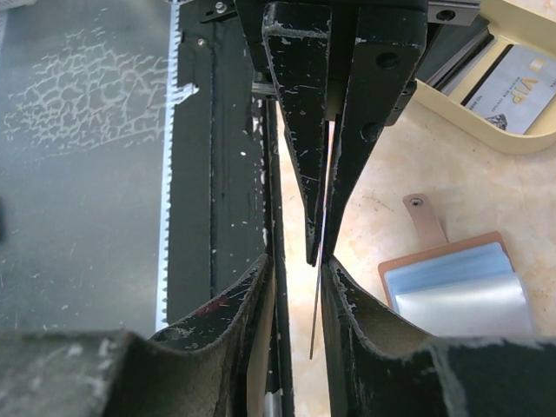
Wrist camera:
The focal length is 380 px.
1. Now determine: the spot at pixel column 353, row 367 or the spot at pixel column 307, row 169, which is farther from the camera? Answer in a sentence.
Of the spot at pixel column 353, row 367 and the spot at pixel column 307, row 169, the one sitting further away is the spot at pixel column 307, row 169.
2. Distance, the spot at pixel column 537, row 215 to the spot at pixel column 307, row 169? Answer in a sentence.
The distance of the spot at pixel column 537, row 215 from the spot at pixel column 307, row 169 is about 23.7 cm.
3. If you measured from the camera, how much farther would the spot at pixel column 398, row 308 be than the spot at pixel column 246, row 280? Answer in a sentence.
The distance from the camera to the spot at pixel column 398, row 308 exceeds that to the spot at pixel column 246, row 280 by 18.7 cm.
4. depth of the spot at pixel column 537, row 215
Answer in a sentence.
The distance between the lens and the spot at pixel column 537, row 215 is 28.8 cm.
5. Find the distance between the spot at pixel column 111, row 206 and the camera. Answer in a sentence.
Looking through the camera, the spot at pixel column 111, row 206 is about 46.5 cm away.
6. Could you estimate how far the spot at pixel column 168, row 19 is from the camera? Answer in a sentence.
From the look of it, the spot at pixel column 168, row 19 is 51.8 cm from the camera.
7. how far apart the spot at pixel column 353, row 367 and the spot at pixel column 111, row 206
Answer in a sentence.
Measured point to point, the spot at pixel column 353, row 367 and the spot at pixel column 111, row 206 are 45.0 cm apart.
